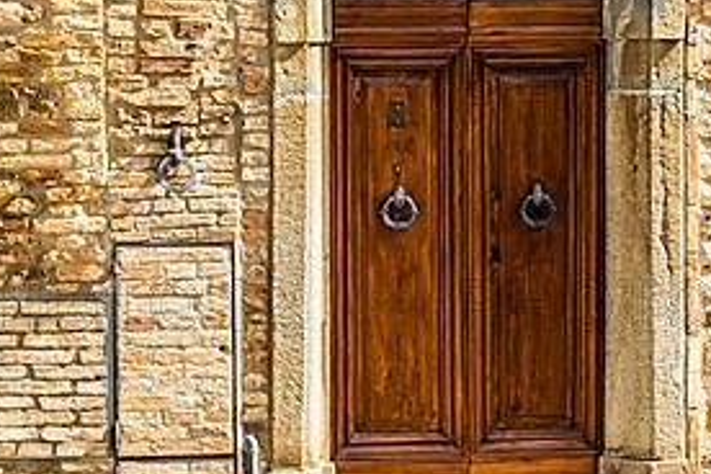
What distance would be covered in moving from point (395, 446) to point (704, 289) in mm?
1430

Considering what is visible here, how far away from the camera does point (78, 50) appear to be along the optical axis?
6.29 metres

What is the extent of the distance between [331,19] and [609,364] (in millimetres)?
1852

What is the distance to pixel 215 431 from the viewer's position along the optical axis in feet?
21.3

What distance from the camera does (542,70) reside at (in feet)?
22.5

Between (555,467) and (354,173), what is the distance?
1.51 metres

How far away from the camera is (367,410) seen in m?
6.84

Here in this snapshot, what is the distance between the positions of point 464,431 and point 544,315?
593 millimetres

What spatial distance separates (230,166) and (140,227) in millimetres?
437

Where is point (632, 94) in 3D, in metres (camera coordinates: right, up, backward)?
(1.13, 0.59, -6.77)

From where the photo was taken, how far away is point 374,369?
6.82 meters

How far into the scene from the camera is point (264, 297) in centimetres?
652

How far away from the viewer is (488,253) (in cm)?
684

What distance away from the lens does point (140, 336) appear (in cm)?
642

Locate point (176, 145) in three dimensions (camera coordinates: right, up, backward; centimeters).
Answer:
(-71, 36, -637)

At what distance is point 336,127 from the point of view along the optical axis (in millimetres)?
6695

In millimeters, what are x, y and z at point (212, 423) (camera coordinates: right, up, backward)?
(-573, -748, -6496)

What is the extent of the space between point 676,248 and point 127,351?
228cm
